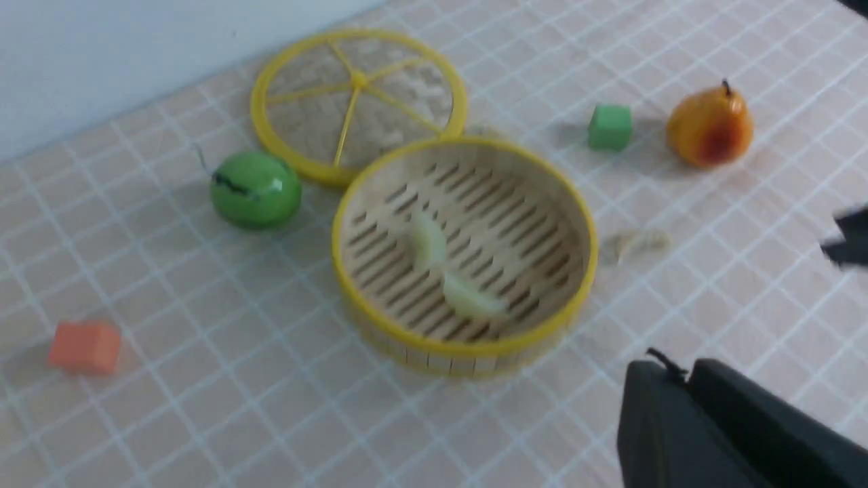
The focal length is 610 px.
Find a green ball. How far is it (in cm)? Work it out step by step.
Position in the image: (254, 181)
Endpoints: (210, 188), (301, 192)
Span in the image = √((301 − 210)² + (192 − 188)²) = 91 px
True span ≈ 7.6 cm
Distance from the camera = focal length × true span / span in the image = 610 × 7.6 / 91 = 50.9 cm
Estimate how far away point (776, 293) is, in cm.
56.6
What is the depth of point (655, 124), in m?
0.670
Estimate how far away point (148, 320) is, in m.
0.530
